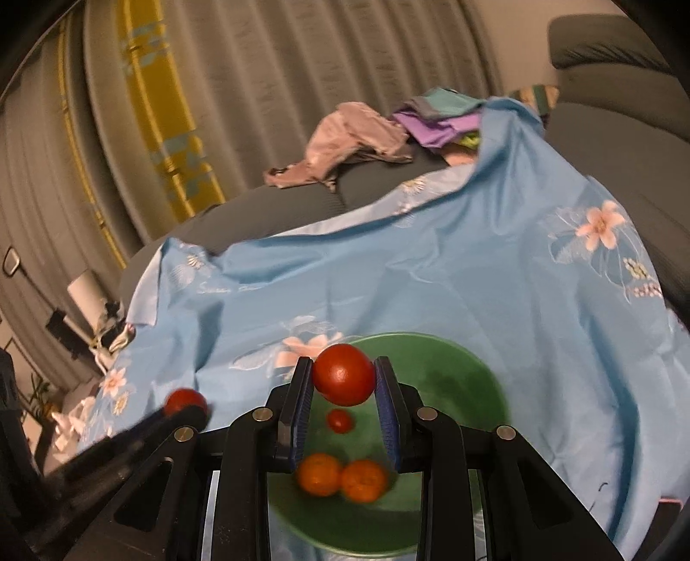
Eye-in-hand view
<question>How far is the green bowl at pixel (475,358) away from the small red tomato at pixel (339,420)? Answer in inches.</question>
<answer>Around 5.9 inches.</answer>
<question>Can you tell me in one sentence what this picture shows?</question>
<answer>A black gripper holds a round red item above a green plate with orange and red round items on it, set on a blue floral cloth draped over a grey sofa, with curtains behind.</answer>
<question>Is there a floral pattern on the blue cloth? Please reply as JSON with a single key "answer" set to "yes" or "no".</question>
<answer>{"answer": "yes"}</answer>
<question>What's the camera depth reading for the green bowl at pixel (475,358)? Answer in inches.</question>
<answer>Around 7.8 inches.</answer>
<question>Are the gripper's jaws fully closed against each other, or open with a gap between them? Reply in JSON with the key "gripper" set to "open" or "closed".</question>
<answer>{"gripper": "open"}</answer>
